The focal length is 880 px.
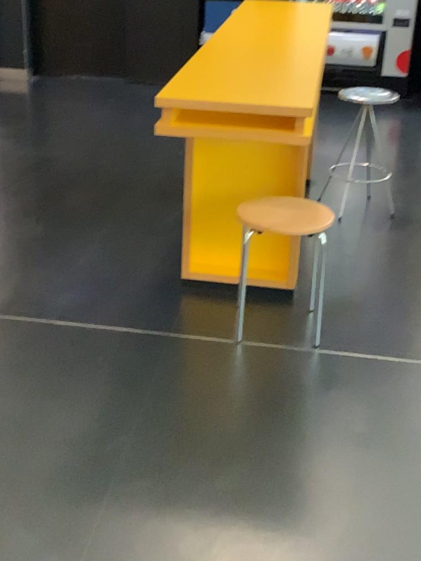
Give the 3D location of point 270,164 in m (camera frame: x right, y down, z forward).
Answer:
(0.23, -0.45, 3.37)

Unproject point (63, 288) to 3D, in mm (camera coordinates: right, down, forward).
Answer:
(-589, 30, 3536)

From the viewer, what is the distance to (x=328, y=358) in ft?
10.2

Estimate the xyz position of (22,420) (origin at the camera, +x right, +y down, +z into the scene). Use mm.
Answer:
(-570, 422, 2693)

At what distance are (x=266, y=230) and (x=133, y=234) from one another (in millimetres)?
955

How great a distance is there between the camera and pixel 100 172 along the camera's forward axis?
4.79m

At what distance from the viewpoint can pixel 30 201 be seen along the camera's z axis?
14.3 feet

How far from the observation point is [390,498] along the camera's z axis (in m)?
2.43

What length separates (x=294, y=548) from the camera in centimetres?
224

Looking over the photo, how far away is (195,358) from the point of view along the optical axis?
3.08 m

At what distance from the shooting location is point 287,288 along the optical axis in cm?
359

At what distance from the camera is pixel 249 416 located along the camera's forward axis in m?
2.77

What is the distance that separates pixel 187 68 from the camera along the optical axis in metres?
3.23

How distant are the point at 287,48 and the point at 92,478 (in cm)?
189
